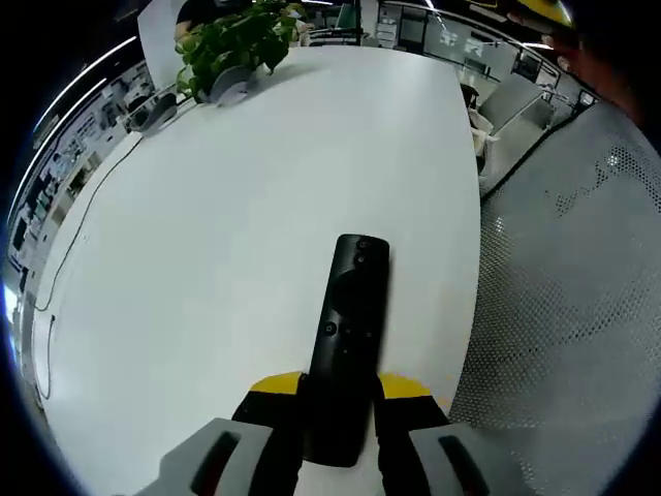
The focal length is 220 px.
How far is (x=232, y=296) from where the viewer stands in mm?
144

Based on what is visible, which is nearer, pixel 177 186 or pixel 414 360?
pixel 414 360

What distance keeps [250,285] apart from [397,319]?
4.13 inches

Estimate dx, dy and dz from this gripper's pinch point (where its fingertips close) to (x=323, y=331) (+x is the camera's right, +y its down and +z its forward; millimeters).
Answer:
(-7, -16, -12)

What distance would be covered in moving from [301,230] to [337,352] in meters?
0.099

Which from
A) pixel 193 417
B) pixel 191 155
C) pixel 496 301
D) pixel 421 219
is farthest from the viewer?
pixel 191 155

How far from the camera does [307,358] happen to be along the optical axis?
0.126 m

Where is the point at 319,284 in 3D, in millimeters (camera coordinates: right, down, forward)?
(-15, 13, 148)

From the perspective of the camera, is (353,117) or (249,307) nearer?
(249,307)

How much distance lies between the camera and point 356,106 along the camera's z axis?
0.275 metres

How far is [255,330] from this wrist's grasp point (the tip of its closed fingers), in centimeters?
5.6

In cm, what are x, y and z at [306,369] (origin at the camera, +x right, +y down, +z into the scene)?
(-2.2, 6.4, 12.3)

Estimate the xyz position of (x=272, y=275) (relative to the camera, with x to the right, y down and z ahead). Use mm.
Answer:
(-50, 7, 151)

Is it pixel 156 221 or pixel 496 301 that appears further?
pixel 156 221

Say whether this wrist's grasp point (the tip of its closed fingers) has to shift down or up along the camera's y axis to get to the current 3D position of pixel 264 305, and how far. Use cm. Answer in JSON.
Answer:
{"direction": "up", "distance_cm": 2.4}

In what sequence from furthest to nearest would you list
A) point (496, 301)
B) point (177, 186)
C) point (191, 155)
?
point (191, 155)
point (177, 186)
point (496, 301)

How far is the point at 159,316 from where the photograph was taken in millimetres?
135

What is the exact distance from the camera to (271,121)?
10.20 inches

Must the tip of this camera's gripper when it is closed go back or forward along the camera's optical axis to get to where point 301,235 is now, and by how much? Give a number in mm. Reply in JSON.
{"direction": "forward", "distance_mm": 41}

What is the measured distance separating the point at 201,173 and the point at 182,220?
76 millimetres

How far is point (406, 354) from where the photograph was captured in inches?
4.98

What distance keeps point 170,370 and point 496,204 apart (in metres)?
0.325

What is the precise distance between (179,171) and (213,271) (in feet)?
0.648

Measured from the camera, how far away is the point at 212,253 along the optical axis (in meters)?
0.160

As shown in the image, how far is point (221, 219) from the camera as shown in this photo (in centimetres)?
17.6

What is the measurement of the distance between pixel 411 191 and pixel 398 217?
0.121 ft

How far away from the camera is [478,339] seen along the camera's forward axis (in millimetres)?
134
